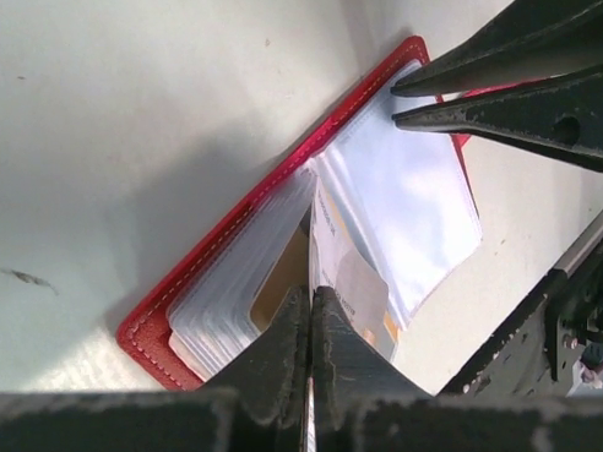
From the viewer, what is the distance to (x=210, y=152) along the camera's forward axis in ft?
0.521

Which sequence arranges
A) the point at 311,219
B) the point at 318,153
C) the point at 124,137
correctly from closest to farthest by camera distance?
the point at 124,137, the point at 311,219, the point at 318,153

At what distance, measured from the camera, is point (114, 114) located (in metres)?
0.138

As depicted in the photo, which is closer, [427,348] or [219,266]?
[219,266]

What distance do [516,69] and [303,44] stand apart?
67 mm

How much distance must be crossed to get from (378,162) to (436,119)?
3.4 cm

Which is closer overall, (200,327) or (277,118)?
(200,327)

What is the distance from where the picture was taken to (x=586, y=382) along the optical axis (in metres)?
0.448

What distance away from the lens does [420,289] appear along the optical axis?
9.09 inches

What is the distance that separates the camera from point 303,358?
94 mm

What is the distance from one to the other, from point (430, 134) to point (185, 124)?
0.360ft

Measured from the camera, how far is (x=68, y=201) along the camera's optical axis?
13.4 centimetres

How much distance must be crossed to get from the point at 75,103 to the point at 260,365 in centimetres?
8.4

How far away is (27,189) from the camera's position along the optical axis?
0.127m

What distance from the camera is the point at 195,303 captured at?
151 mm

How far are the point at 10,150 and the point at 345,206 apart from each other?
109 millimetres

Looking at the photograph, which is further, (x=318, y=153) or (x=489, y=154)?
(x=489, y=154)

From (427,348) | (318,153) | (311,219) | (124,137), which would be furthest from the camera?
(427,348)

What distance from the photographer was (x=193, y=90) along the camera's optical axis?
0.496 feet

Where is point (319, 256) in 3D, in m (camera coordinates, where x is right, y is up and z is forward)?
(0.005, -0.009, 0.158)

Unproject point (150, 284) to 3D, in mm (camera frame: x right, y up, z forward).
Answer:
(-44, -17, 154)

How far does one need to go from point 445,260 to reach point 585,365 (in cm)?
28.5

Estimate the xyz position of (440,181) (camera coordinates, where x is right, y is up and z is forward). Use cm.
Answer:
(6.0, 1.9, 22.7)
